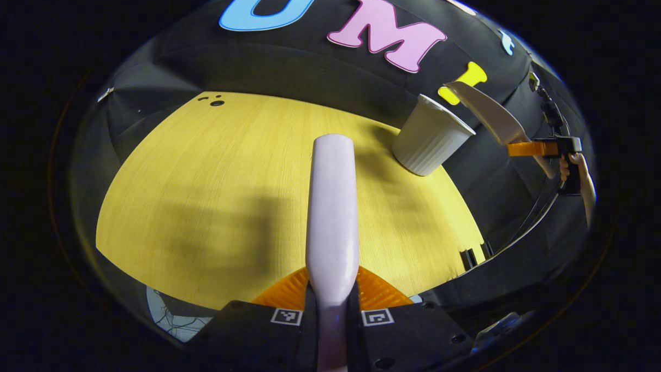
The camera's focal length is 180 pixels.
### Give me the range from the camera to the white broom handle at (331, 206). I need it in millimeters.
Somewhere near 117 millimetres.

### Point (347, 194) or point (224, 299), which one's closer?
Point (347, 194), it seems.

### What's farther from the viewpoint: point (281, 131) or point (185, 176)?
I'd go with point (281, 131).

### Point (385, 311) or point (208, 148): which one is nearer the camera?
That would be point (385, 311).

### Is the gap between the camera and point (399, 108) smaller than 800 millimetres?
yes

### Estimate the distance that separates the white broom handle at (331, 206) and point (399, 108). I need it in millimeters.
686 millimetres

